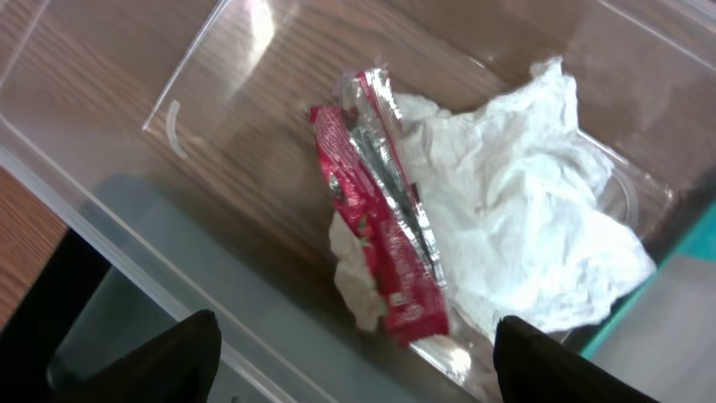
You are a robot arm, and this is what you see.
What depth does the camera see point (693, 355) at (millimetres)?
139 millimetres.
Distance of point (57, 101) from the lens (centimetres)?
Roughly 24.3 centimetres.
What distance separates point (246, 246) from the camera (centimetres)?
About 23.4 centimetres from the camera.
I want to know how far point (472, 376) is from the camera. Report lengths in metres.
Somewhere near 0.208 metres.
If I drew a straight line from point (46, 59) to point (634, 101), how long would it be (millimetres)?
Best guess: 372 millimetres.
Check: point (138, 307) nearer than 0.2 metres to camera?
No.
